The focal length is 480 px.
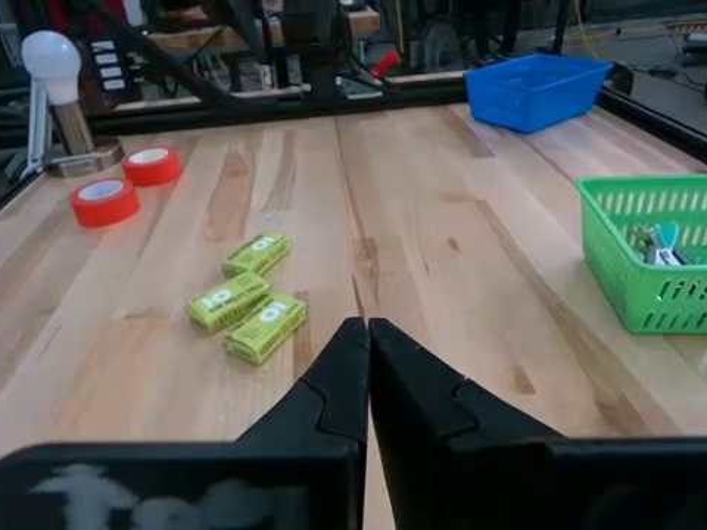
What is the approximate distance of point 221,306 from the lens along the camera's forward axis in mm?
312

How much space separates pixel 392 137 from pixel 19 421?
47.2 cm

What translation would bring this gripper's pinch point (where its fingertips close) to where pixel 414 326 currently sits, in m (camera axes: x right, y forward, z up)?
(0.034, 0.198, -0.020)

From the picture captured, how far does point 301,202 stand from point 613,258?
0.271 meters

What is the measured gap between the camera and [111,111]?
68.3 centimetres

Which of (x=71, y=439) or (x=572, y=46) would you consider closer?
(x=71, y=439)

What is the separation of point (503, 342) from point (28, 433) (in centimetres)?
27.4

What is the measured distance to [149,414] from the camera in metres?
0.258

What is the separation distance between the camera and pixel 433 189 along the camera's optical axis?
0.466 m

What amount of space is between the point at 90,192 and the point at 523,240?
0.397 metres

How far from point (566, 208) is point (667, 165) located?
5.79 inches

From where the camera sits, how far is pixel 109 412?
259mm

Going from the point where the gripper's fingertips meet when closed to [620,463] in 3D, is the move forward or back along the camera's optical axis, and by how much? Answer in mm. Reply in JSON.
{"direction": "back", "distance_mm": 74}

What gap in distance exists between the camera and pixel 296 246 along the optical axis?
1.289 feet

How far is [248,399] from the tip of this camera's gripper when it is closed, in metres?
0.177

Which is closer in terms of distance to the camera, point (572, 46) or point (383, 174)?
point (383, 174)

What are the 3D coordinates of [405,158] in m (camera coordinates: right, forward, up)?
(0.057, 0.533, 0.118)

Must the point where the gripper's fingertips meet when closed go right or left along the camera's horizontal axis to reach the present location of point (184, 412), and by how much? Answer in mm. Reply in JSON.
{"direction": "left", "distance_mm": 98}

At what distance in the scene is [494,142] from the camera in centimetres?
55.7

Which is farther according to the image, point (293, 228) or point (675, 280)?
point (293, 228)

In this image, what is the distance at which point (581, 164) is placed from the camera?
49.4 cm

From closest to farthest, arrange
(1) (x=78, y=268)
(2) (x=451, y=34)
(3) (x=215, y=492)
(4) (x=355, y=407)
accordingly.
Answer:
(3) (x=215, y=492), (4) (x=355, y=407), (1) (x=78, y=268), (2) (x=451, y=34)

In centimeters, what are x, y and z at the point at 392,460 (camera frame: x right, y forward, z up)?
(0.7, 8.6, -3.5)

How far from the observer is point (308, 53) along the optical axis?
64.5 cm

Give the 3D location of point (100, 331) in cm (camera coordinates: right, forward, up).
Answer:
(-17.2, 31.6, -4.5)

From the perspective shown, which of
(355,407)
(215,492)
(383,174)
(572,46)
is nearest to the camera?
(215,492)

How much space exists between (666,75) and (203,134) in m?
4.047
